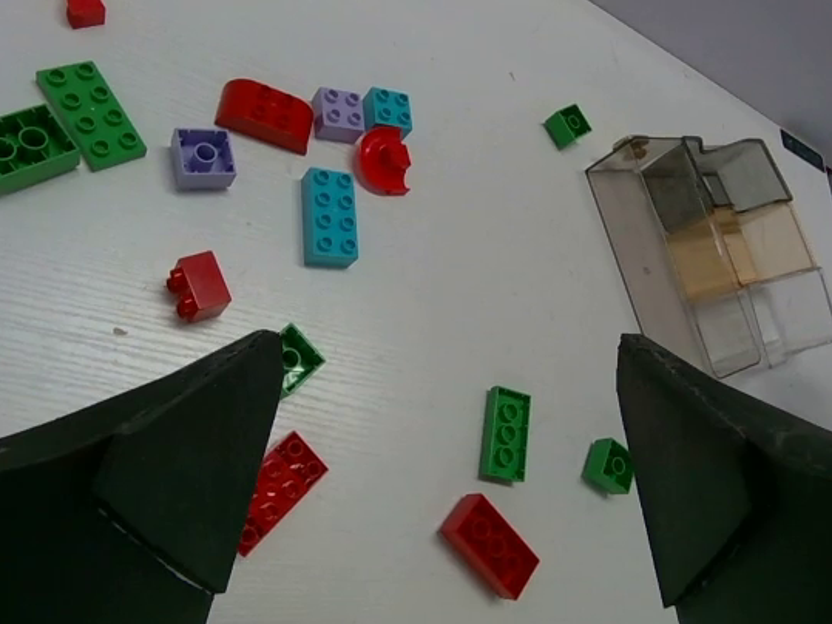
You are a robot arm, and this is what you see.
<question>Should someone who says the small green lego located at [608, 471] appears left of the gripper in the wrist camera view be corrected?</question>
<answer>yes</answer>
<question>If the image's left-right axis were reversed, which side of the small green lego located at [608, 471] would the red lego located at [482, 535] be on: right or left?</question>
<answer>right</answer>
